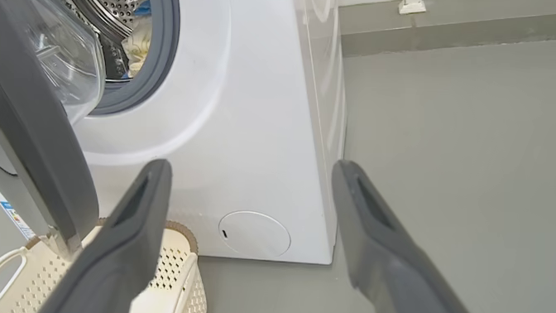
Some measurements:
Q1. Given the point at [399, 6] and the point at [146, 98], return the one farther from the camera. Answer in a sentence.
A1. The point at [399, 6] is the more distant one.

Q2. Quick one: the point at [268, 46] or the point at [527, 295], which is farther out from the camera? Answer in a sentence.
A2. That would be the point at [527, 295].

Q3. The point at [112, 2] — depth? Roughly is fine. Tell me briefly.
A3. 72 centimetres.

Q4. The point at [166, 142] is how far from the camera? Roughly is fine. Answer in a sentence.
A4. I'd estimate 53 centimetres.

